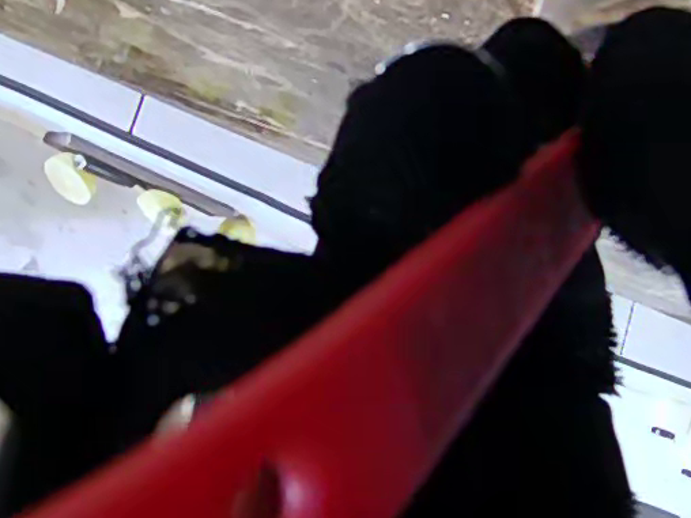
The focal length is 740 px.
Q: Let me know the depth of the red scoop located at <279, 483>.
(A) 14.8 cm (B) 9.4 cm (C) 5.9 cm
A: C
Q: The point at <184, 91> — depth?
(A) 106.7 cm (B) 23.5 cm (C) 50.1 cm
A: C
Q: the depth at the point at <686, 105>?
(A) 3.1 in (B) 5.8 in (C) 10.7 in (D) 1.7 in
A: A
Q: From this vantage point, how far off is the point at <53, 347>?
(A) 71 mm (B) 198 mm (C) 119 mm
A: A
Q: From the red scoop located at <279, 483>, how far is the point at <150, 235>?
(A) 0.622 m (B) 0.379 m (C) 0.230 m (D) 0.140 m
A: A
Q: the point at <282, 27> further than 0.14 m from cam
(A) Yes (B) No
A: A
